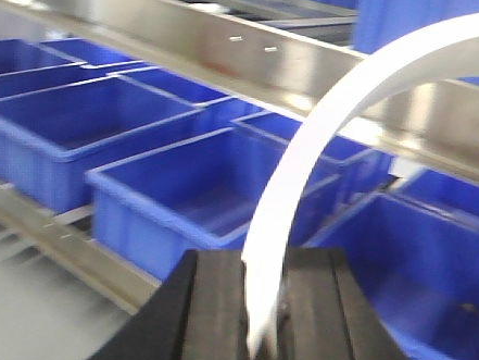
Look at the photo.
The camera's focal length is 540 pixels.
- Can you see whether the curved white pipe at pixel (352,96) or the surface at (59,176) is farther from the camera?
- the surface at (59,176)
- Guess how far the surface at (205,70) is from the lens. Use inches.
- 30.8 in
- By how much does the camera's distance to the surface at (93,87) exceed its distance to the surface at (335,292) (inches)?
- 58.5 in
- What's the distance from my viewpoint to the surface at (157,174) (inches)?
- 48.7 in
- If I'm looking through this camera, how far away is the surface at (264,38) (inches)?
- 27.1 in
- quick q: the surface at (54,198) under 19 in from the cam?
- no
